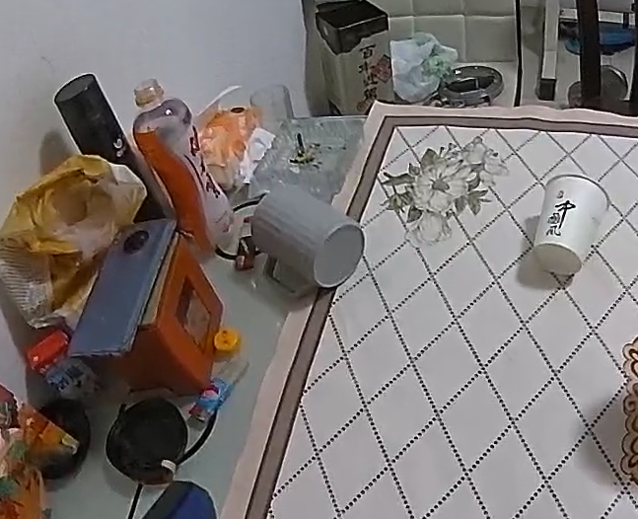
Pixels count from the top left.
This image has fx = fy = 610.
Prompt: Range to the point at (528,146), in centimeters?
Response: Roughly 74.7 cm from the viewpoint.

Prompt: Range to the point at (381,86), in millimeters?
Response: Depth: 1290 mm.

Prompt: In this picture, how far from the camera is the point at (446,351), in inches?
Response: Maybe 22.6 in.

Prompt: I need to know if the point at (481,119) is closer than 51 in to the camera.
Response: yes

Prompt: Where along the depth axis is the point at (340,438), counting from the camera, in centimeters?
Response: It's 54.3 cm away.

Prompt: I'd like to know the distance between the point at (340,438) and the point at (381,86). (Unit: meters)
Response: I'd say 0.931 m.

